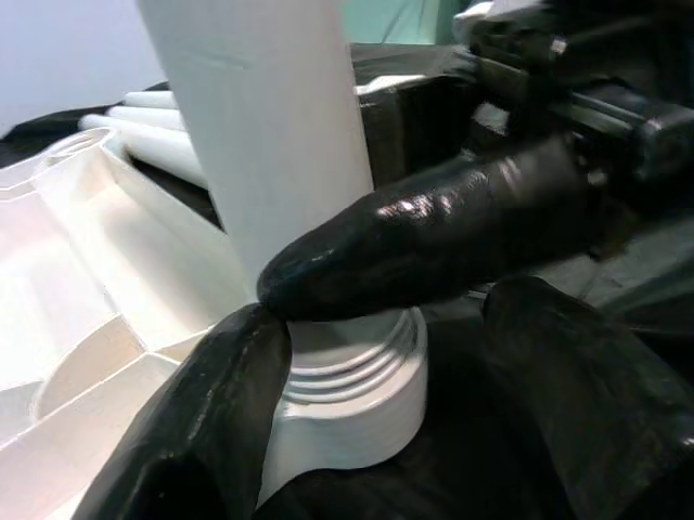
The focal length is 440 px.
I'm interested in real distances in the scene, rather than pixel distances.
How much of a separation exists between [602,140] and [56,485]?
167 millimetres

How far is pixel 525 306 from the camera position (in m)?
0.084

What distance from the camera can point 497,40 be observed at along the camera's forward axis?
4.38 inches

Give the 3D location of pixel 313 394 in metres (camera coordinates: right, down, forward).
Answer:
(-0.010, 0.036, 0.118)

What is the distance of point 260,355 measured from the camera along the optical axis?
0.079m

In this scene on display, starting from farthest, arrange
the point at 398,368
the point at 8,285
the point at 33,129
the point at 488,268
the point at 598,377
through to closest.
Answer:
1. the point at 33,129
2. the point at 8,285
3. the point at 398,368
4. the point at 488,268
5. the point at 598,377

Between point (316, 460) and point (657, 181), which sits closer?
point (657, 181)

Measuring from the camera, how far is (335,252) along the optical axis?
0.090m

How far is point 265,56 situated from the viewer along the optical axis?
8.1 cm

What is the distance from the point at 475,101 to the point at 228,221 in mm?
81

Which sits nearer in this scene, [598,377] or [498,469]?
[598,377]

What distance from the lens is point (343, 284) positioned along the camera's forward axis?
3.59 inches

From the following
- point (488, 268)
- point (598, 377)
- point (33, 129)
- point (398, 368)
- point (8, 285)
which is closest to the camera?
point (598, 377)

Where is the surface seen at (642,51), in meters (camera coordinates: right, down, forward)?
(0.062, -0.045, 0.093)

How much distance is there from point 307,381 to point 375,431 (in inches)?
1.03

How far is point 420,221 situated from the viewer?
0.084 meters

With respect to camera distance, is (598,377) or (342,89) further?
(342,89)

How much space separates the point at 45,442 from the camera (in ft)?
0.400

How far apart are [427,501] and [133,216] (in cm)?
25.2

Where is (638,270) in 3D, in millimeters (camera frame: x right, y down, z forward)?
(117, 4, 179)

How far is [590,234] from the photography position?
0.087m

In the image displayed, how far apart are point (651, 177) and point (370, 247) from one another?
53 mm

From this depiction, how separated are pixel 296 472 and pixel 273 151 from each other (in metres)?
0.097
